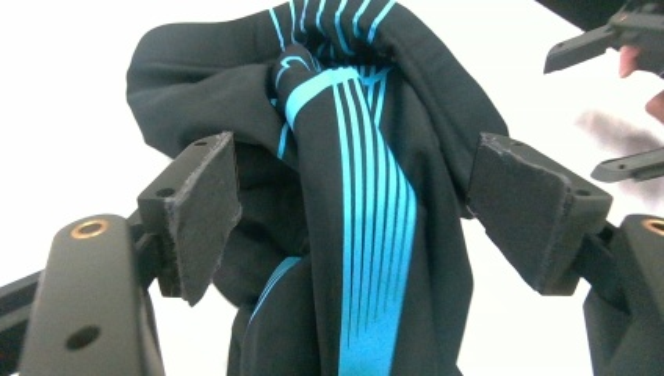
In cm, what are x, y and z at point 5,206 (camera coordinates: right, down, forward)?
(-15.0, 0.8, 15.5)

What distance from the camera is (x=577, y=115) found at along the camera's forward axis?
299 mm

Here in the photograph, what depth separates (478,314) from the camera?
0.19m

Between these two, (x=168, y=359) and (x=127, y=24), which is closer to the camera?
(x=168, y=359)

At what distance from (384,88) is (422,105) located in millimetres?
16

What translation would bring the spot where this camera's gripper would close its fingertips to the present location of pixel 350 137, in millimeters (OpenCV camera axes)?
(1, -12, 1)

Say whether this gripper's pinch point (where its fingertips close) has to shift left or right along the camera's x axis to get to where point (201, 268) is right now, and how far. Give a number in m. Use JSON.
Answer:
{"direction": "left", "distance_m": 0.038}

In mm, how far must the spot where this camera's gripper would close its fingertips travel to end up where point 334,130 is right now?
14

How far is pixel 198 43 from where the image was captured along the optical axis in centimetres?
16.3

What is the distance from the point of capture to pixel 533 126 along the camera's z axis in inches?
10.91

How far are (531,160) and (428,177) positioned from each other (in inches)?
1.35

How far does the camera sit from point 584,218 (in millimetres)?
76

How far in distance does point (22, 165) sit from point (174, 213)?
149 millimetres

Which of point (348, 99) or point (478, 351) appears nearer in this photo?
point (348, 99)

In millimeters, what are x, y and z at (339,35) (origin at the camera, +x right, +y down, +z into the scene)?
(3, -61, 135)

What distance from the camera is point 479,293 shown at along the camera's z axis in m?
0.20

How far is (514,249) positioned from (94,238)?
3.98 inches

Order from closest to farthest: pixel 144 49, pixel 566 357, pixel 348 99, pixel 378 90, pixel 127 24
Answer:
pixel 348 99 → pixel 378 90 → pixel 144 49 → pixel 566 357 → pixel 127 24

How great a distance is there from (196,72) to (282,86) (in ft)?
0.20

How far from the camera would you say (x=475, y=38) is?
312mm

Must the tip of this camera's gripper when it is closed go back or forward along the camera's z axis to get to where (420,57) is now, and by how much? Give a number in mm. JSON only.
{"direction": "forward", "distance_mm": 25}

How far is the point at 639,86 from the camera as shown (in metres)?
0.35

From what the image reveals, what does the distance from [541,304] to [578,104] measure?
0.20m

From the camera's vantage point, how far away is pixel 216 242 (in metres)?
0.10

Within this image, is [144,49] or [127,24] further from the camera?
[127,24]

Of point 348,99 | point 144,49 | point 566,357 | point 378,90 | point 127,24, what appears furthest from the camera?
point 127,24

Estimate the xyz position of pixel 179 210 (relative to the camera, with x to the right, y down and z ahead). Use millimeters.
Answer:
(-34, 5, 74)
